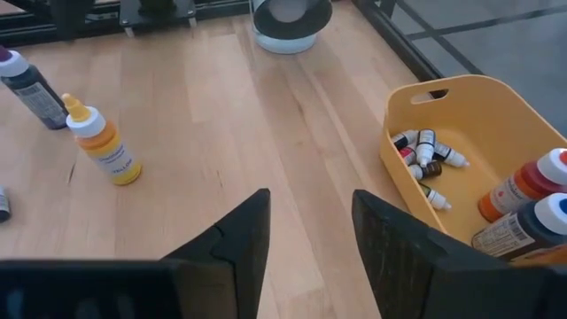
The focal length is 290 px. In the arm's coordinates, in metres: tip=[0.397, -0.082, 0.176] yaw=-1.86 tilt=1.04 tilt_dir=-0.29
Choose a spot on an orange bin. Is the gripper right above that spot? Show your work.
Orange bin: pixel (496, 101)
Spot straight below the gripper: (295, 311)
Gap right in the picture ≈ 0.225 m
Gap up in the picture ≈ 0.197 m
Picture right, in the arm's axes = (cos(yaw), sin(yaw)) = (cos(-1.86), sin(-1.86)) = (-0.285, -0.958)
Picture up, in the arm's axes = (-sin(yaw), cos(yaw)) = (0.958, -0.285)
Move = gap right × picture right + gap up × picture up = 0.225 × (-0.285, -0.958) + 0.197 × (0.958, -0.285) = (0.125, -0.272) m
Goal = tip + move = (0.397, -0.082) + (0.125, -0.272) = (0.522, -0.354) m
Distance to move = √(0.125² + (-0.272)²) = 0.299 m
Lined up (within 0.02 m)? 0.299 ≥ 0.02, so no
